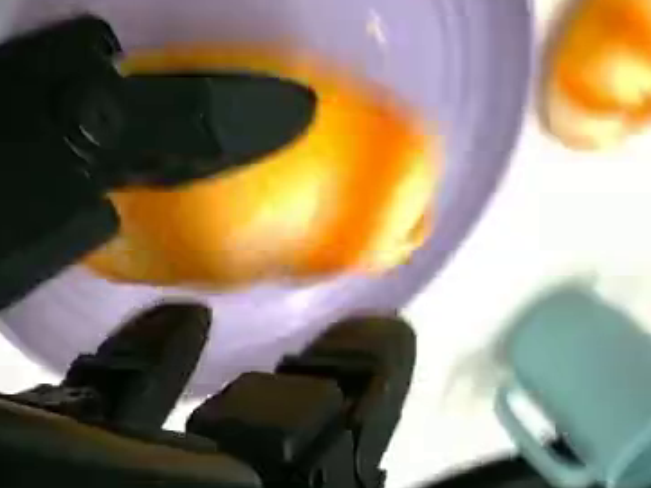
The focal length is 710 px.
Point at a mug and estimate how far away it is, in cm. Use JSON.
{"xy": [633, 411], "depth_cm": 33.7}
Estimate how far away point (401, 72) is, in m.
0.239
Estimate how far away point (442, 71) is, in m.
0.243
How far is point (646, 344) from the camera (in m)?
0.357
